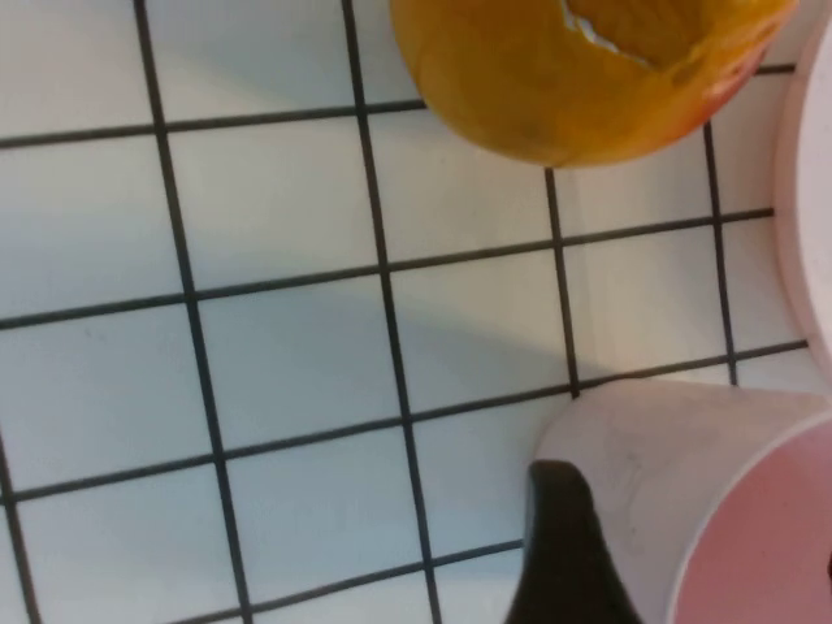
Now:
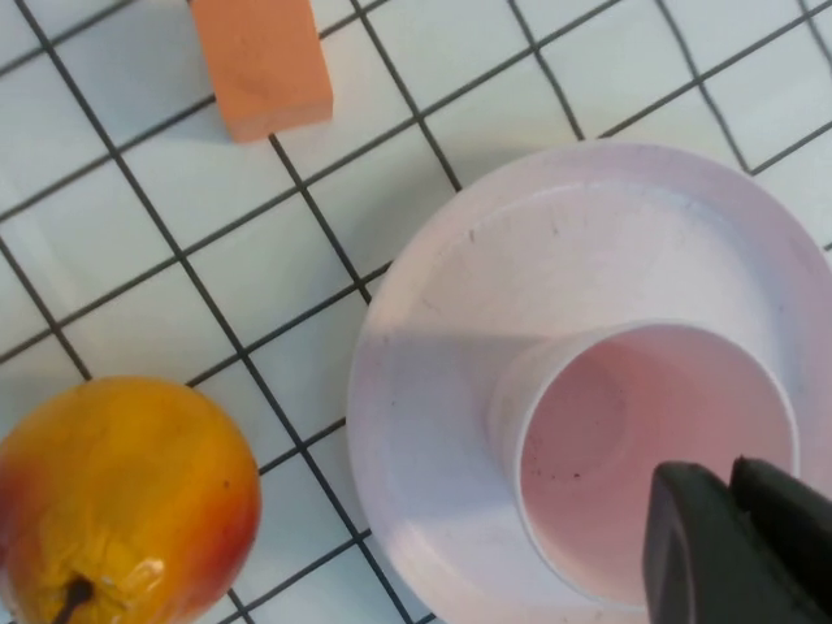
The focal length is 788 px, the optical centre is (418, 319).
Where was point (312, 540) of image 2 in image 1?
[665, 191]
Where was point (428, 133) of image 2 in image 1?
out of view
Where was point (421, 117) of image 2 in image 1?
out of view
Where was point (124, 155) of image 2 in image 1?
out of view
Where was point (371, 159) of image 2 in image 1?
out of view
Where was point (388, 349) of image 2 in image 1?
out of view
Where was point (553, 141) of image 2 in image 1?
out of view
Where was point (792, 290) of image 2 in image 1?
out of view
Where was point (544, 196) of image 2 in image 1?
out of view
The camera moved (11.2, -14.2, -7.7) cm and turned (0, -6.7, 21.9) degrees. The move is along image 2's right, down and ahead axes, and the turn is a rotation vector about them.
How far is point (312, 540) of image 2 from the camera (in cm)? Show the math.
In image 1: (665, 191)
Lens distortion: small
With the camera's turn undone = (665, 191) rotated by (0, 6.7, -21.9) degrees = (699, 82)
Parallax in y = 82 - 540 = -458 px
Pixels from centre = 82 - 319 = -237 px
Depth = (focal length · move down - pixels from centre · move ahead) / parallax = (788 · (-14.2) - (-237) · (-7.7)) / (-458) = (-11189.6 - 1824.9) / (-458) = -13014.5 / (-458) = 28.4 cm
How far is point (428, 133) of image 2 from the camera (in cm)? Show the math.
In image 1: out of view, so can't triangulate
Depth ≈ 28.6 cm
